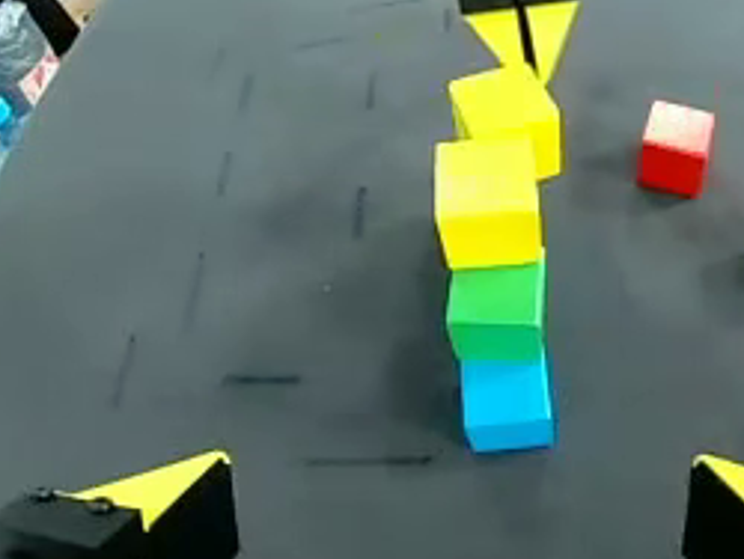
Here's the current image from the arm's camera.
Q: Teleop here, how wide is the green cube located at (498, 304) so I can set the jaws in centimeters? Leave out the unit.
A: 3.0
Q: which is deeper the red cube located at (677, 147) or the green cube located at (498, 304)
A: red cube
